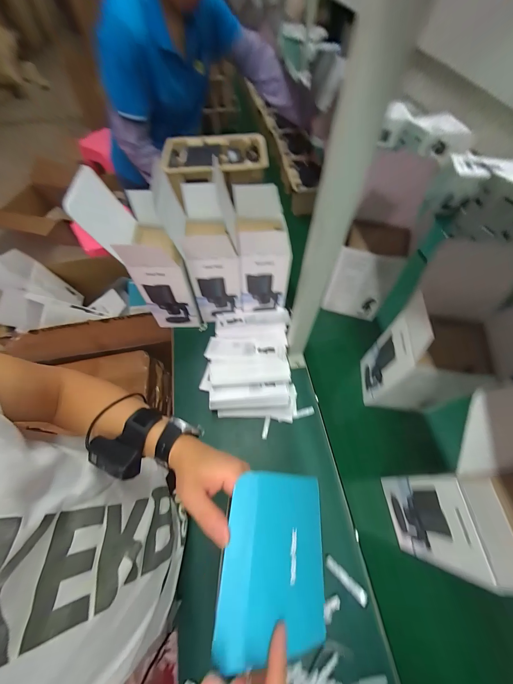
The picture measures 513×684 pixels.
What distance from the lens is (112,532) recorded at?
29.3 cm

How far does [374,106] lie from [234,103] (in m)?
1.291

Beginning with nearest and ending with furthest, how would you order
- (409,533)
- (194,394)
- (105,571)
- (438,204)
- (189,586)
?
(105,571) → (409,533) → (189,586) → (194,394) → (438,204)

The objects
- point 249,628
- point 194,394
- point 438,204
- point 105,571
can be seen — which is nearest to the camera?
point 249,628

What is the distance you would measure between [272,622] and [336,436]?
1.961ft

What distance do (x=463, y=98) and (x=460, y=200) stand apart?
66.2 cm

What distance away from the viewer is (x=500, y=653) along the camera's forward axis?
0.682 m

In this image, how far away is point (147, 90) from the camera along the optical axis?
34.08 inches

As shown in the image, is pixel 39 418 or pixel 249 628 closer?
pixel 249 628

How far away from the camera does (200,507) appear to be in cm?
25.9

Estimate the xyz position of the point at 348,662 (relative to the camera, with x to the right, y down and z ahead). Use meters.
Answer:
(0.149, 0.522, 0.413)

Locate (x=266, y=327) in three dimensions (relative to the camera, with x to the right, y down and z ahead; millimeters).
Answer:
(28, -40, 674)

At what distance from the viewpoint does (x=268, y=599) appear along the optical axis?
245 mm

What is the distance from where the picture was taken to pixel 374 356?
0.608 metres

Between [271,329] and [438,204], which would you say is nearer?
[271,329]

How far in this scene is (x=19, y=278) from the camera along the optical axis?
0.985 m

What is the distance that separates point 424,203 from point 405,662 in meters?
1.482

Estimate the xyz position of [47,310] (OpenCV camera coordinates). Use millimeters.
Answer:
(-799, -121, 970)

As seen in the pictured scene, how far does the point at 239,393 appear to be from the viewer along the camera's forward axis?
57.7cm

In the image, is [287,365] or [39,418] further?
[287,365]

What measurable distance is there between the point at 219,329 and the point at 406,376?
0.441 meters

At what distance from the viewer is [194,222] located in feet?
2.004

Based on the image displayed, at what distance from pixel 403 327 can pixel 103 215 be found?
64.2 cm
